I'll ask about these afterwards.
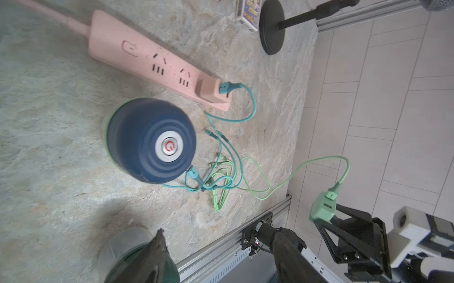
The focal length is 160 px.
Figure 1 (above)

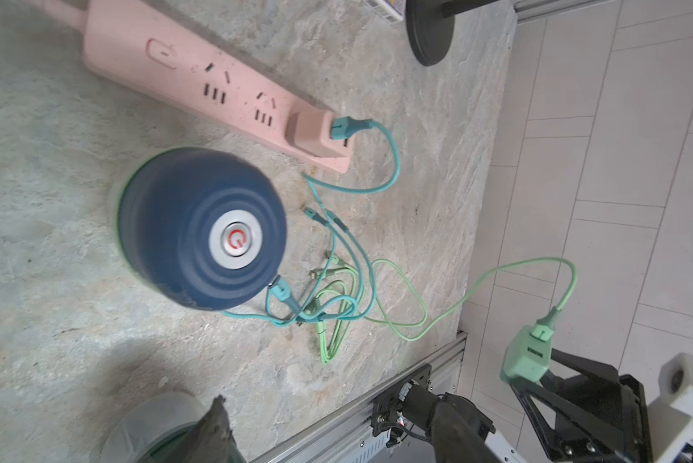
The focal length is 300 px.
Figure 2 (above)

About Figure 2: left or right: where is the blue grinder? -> left
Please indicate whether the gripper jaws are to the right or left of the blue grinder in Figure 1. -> right
